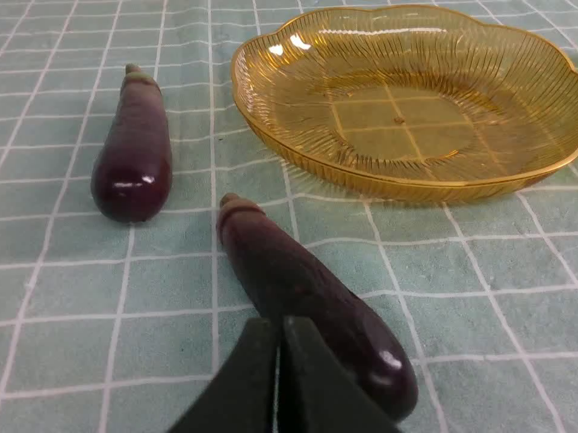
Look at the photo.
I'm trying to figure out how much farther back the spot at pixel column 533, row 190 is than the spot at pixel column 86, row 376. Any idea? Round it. Compared with the spot at pixel column 86, row 376, the spot at pixel column 533, row 190 is farther from the lens by 10 cm.
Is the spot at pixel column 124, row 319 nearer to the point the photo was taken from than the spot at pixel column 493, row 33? yes
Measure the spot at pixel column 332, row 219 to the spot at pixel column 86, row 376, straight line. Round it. A string stretched from the spot at pixel column 332, row 219 to the spot at pixel column 86, row 376 would measure 16 cm.
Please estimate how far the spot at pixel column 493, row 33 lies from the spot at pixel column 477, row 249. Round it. Between the spot at pixel column 493, row 33 and the spot at pixel column 477, row 249, the distance is 22 cm.
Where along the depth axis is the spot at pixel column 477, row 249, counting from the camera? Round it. The camera sees the spot at pixel column 477, row 249 at a depth of 31 cm.
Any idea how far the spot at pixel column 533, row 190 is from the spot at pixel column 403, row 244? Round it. Measured in 3D, the distance from the spot at pixel column 533, row 190 to the spot at pixel column 403, row 244 is 10 cm.
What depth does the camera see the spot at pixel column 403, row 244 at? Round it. Along the camera's viewing axis, the spot at pixel column 403, row 244 is 31 cm out.
